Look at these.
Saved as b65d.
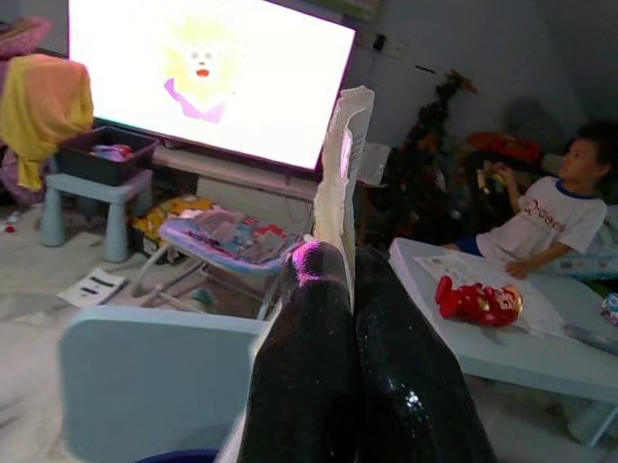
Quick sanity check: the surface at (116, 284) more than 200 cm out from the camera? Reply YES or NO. NO
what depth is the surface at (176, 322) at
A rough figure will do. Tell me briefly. That's 41 cm.
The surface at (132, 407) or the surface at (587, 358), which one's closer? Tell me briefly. The nearer one is the surface at (132, 407).
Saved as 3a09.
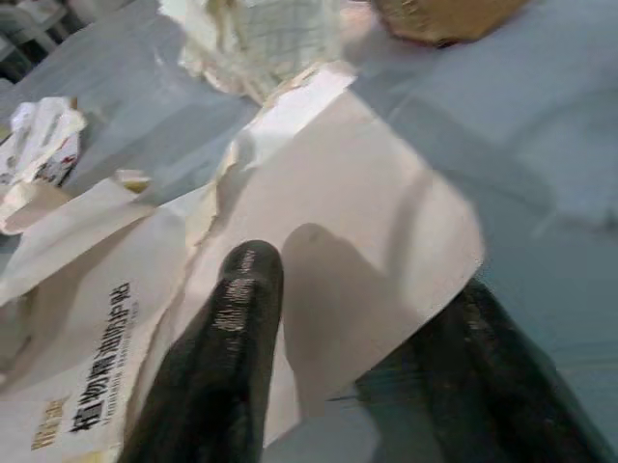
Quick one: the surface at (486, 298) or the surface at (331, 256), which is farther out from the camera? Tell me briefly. The surface at (331, 256), I'd say.
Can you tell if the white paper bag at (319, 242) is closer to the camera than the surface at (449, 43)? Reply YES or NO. YES
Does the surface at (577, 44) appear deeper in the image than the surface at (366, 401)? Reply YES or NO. YES
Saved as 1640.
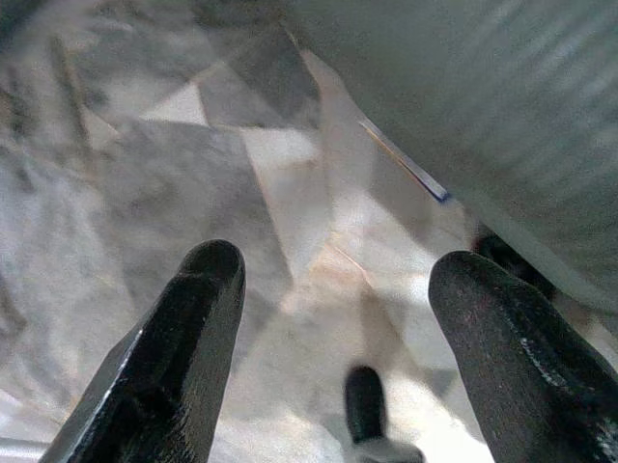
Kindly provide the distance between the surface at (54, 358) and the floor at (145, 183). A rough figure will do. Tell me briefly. About 38 cm apart.
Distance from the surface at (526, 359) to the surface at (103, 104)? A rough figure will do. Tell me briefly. Estimated: 96 cm.
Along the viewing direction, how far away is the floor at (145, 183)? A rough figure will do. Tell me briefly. Estimated at 79 cm.
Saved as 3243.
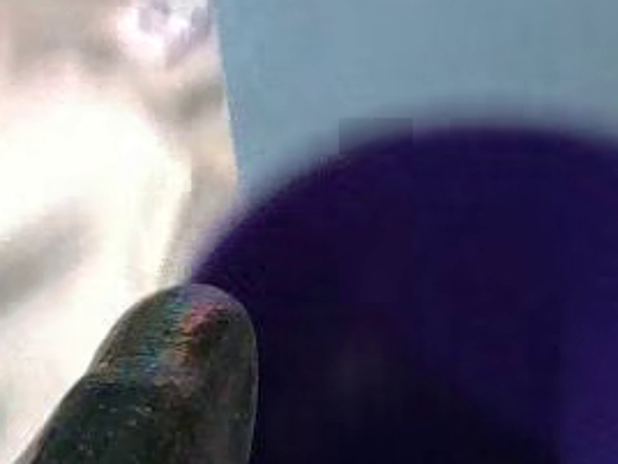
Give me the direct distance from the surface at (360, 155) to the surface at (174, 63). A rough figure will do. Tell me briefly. About 103 cm, straight-line.
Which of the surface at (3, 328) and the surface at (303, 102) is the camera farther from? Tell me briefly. Looks like the surface at (3, 328).
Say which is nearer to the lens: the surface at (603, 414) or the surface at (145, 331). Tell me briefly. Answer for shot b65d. The surface at (145, 331) is the nearer one.
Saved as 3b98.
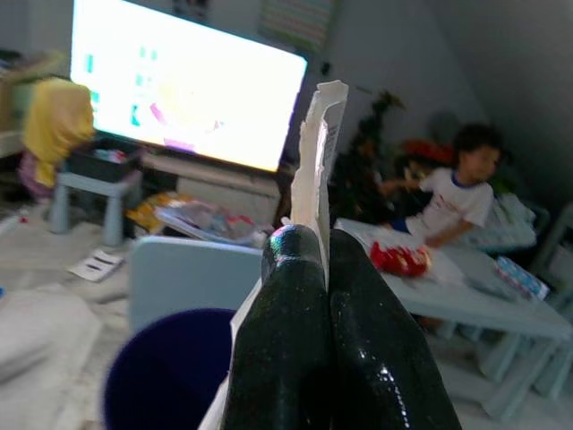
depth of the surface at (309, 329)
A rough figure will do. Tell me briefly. Close to 6 cm.
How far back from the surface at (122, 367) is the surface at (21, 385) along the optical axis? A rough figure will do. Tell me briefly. 51 cm.
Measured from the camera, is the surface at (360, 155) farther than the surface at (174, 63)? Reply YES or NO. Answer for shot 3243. NO
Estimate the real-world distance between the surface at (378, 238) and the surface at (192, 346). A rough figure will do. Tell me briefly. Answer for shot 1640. That's roughly 65 cm.
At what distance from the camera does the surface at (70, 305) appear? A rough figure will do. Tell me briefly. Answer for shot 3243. About 108 cm.
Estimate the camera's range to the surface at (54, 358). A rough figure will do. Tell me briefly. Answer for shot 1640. Roughly 75 cm from the viewpoint.
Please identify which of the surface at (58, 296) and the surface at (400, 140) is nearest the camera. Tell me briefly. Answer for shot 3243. The closer one is the surface at (400, 140).
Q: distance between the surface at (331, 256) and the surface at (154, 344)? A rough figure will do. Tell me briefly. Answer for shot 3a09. Straight line: 6 cm.
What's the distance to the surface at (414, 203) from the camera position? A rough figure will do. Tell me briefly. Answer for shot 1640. 71 cm.
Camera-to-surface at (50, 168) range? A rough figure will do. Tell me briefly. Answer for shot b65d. About 132 cm from the camera.
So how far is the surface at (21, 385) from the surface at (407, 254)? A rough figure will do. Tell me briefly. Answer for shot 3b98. About 112 cm apart.
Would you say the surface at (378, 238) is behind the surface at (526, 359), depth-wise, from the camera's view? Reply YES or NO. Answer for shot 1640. YES
